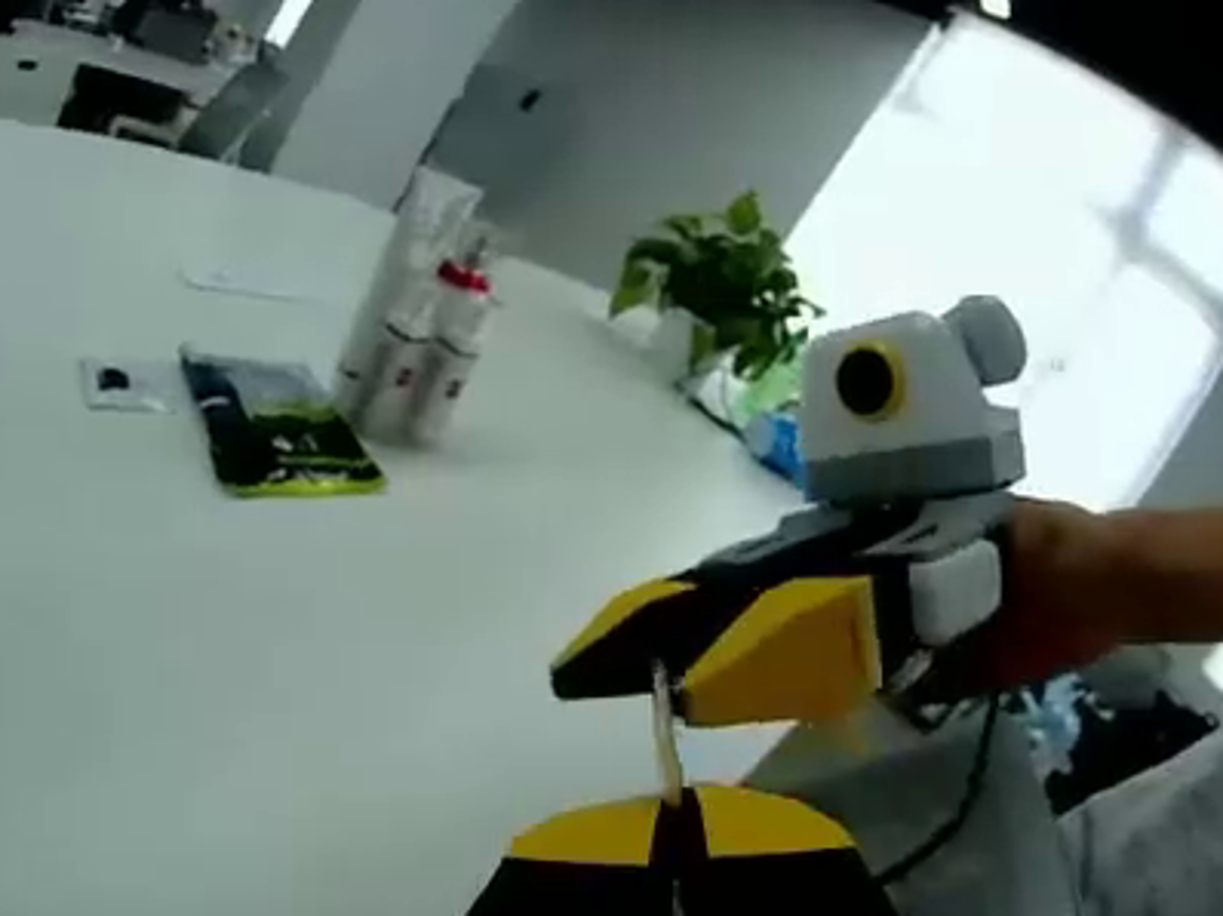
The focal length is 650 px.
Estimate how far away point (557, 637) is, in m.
0.369
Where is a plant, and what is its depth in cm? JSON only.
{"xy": [717, 268], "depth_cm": 110.2}
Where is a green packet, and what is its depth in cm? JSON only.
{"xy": [281, 444], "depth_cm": 34.8}
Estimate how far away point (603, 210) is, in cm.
282.9
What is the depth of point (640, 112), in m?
2.731
